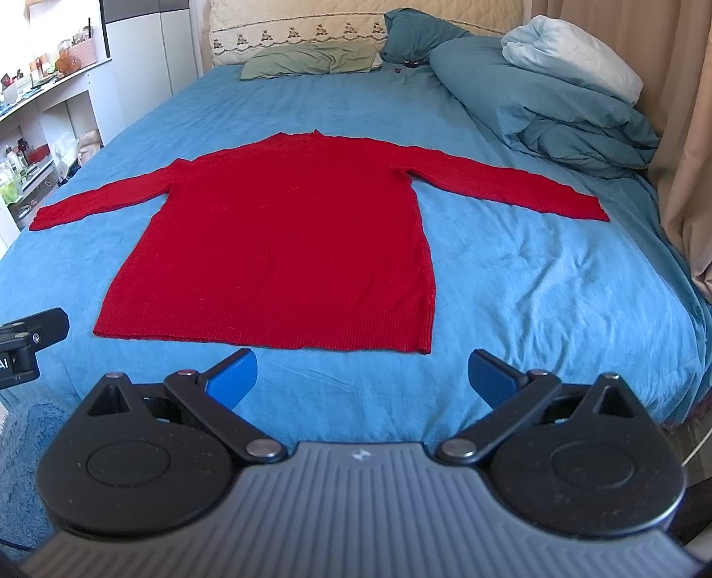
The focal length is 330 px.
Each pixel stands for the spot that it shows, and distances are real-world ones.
Query: Tell me the distance between the point at (403, 334) and the point at (86, 230).
Result: About 0.516 m
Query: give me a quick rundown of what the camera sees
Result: A bedroom with a red long-sleeved garment spread out flat on a bed with a blue sheet. Pillows and bunched-up bedding sit toward the far end, with a cluttered white desk or shelf on the left and a beige curtain on the right. The two gripper fingers are in the foreground.
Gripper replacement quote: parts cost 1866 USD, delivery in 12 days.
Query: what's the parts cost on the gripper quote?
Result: The parts cost is 1866 USD.
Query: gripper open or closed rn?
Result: Open, fingers wide apart
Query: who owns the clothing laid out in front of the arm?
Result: Can't tell who owns it from the photo.
Query: What's the straight distance from the point at (464, 248) over to the sweater at (285, 240)?
Result: About 0.238 m
